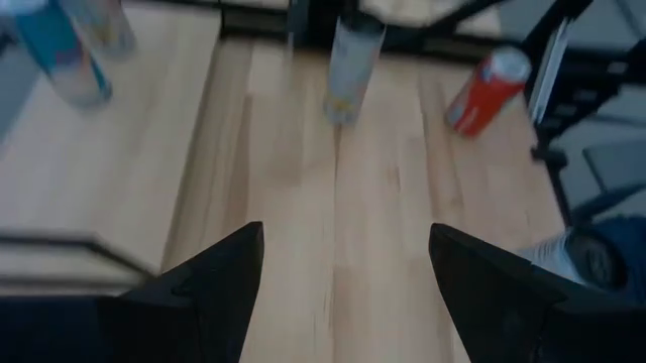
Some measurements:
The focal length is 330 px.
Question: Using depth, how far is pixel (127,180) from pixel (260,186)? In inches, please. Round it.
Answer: around 6in

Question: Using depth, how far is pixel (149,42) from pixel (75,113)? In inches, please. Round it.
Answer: around 6in

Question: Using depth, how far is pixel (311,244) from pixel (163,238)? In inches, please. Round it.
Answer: around 7in

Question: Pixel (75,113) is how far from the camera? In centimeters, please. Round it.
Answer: around 39cm

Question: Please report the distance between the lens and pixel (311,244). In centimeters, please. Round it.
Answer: around 40cm

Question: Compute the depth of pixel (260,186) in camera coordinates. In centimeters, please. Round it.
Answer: around 43cm

